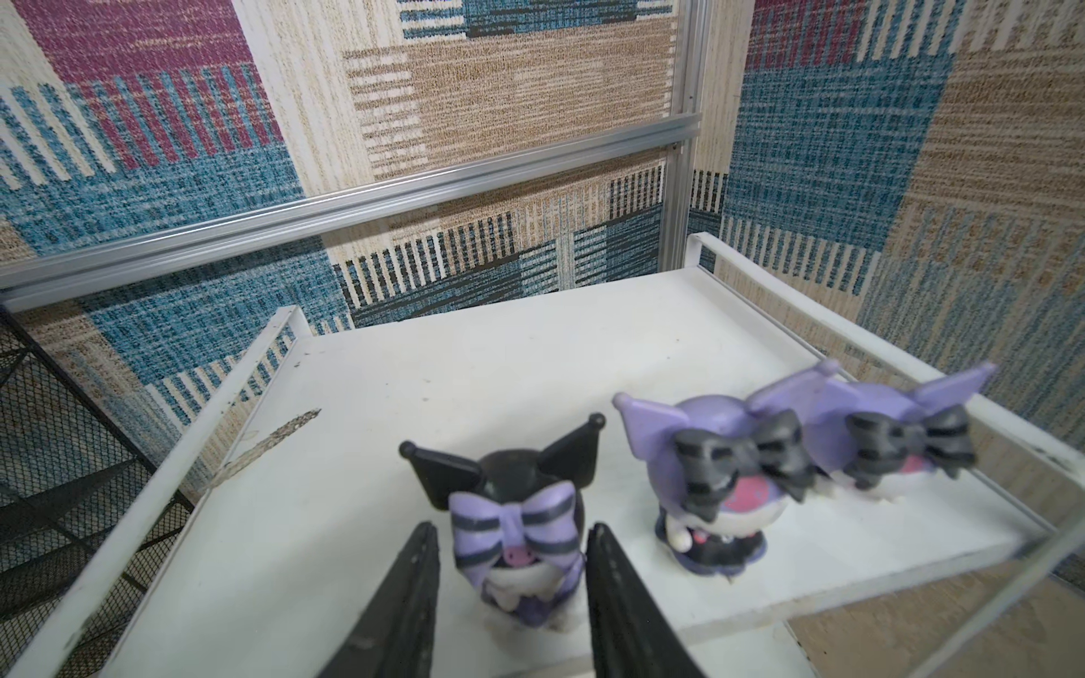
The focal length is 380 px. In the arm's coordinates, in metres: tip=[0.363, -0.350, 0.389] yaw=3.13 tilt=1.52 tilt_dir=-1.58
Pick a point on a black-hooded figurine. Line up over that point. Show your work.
Black-hooded figurine: pixel (510, 469)
Where the gripper would land: (518, 546)
Offset right in the picture: about 0.000 m
Offset up in the picture: about 0.009 m
Picture right, in the arm's axes = (cos(yaw), sin(yaw)) = (cos(3.13), sin(3.13)) = (-1.000, 0.012)
Picture up, in the arm's axes = (-sin(yaw), cos(yaw)) = (-0.012, -1.000)
Move = offset right * picture right + offset up * picture up = 0.000 * (-1.000, 0.012) + 0.009 * (-0.012, -1.000) = (0.000, -0.009) m
Goal = tip + move = (0.363, -0.350) + (0.000, -0.009) = (0.363, -0.359) m
Length of the move = sqrt(0.000^2 + (-0.009)^2) = 0.009 m
Already lined up (within 0.02 m)? 0.009 < 0.02, so yes
